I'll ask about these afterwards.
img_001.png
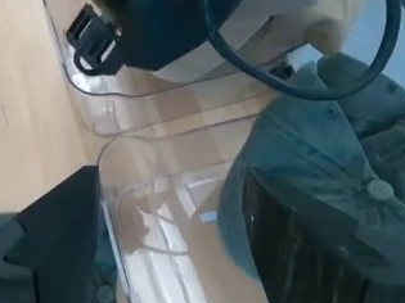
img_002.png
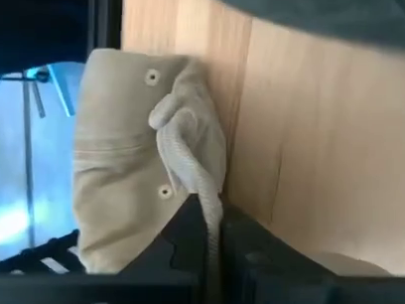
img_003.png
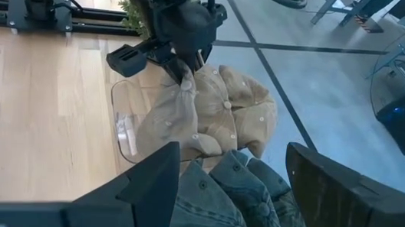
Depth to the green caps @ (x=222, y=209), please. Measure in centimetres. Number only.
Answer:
30.1
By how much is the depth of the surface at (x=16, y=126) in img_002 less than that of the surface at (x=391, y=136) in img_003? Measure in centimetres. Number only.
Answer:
66.9
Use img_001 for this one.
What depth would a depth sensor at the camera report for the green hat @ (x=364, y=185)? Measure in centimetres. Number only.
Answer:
32.4
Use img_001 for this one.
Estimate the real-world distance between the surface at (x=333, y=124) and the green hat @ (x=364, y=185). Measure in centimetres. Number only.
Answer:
4.9
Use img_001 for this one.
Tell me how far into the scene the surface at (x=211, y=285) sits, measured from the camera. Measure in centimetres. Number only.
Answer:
41.5
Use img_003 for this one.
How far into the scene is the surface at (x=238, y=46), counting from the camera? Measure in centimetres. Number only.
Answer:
237.5
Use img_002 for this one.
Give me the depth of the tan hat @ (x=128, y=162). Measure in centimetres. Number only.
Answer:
16.2
